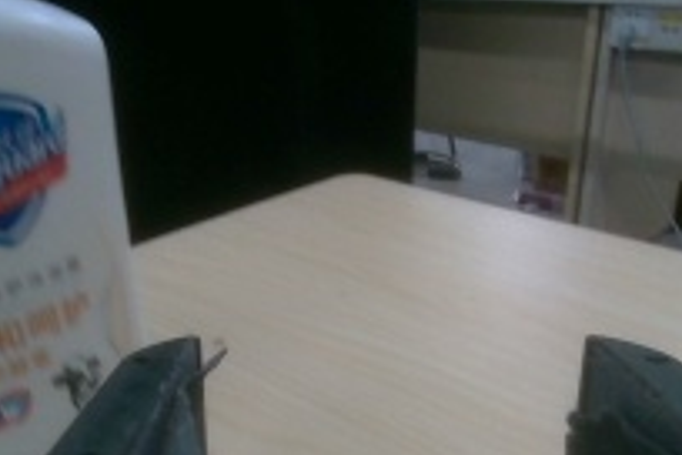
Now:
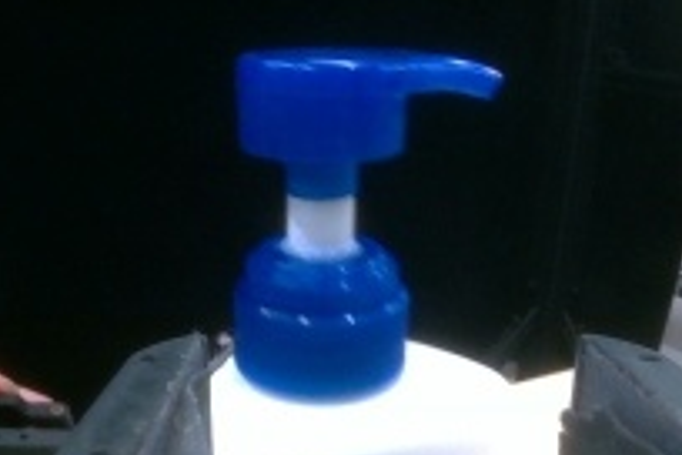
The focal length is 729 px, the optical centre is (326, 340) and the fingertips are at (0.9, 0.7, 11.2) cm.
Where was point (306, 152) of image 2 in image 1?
out of view
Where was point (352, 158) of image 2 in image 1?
out of view
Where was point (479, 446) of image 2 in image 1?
[53, 46]
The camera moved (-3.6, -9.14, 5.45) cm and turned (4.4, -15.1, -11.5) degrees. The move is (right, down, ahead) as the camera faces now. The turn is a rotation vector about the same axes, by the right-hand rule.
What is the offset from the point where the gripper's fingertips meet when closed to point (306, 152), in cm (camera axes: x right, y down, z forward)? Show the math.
Match in image 1: out of view, so can't triangulate
Depth ~ 12.8 cm
Right of the camera = (x - centre x) * depth / focal length = (306 - 326) * 12.8 / 729 = -0.4 cm
Down from the camera = (y - centre y) * depth / focal length = (152 - 340) * 12.8 / 729 = -3.3 cm
Offset = (right, down, depth) - fingertips = (-0.4, -3.3, 12.8) - (0.9, 0.7, 11.2) = (-1.3, -4.0, 1.6) cm
Between the fingers? no
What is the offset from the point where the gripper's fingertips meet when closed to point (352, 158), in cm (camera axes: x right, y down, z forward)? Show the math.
Match in image 1: out of view, so can't triangulate
Depth ~ 13.0 cm
Right of the camera = (x - centre x) * depth / focal length = (352 - 326) * 13.0 / 729 = 0.5 cm
Down from the camera = (y - centre y) * depth / focal length = (158 - 340) * 13.0 / 729 = -3.2 cm
Offset = (right, down, depth) - fingertips = (0.5, -3.2, 13.0) - (0.9, 0.7, 11.2) = (-0.4, -3.9, 1.8) cm
Between the fingers? no
